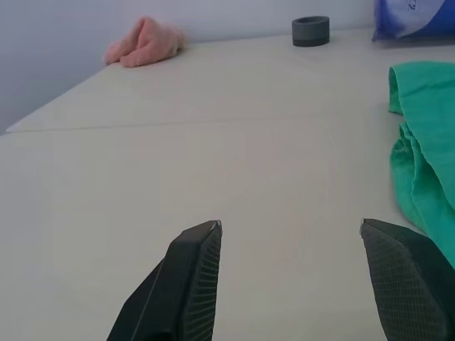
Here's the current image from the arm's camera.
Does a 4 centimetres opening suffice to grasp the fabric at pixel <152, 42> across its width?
Nope.
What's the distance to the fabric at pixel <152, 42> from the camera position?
Looks like 54.0 centimetres.
